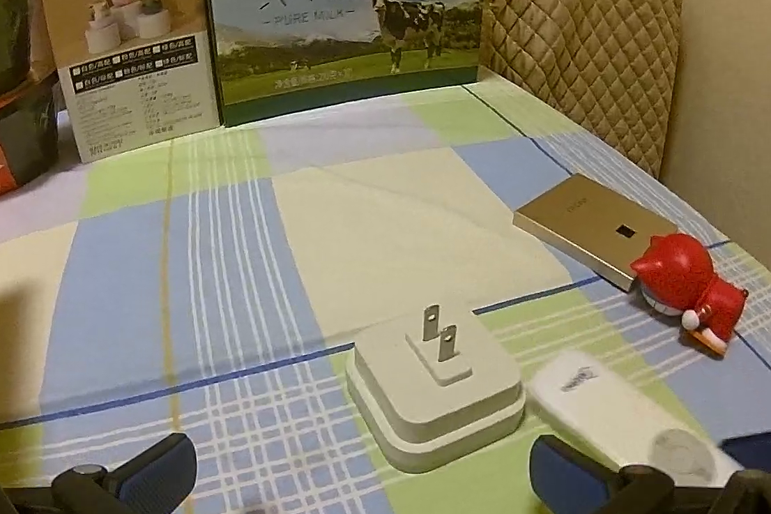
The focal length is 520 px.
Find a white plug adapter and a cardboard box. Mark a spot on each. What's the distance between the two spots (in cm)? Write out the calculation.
White plug adapter: at (432, 391), depth ≈ 19.4 cm
Cardboard box: at (123, 3), depth ≈ 32.4 cm
Offset across the image ≈ 34.6 cm
Depth offset = 32.4 - 19.4 = 13.0 cm
Straight-line distance = sqrt(offset across the image^2 + depth offset^2) = sqrt(34.6^2 + 13.0^2) = 37.0 cm
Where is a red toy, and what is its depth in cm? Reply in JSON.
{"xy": [680, 284], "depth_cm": 23.3}
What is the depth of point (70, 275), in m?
0.285
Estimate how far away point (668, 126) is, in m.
0.802
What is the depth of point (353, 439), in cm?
20.8
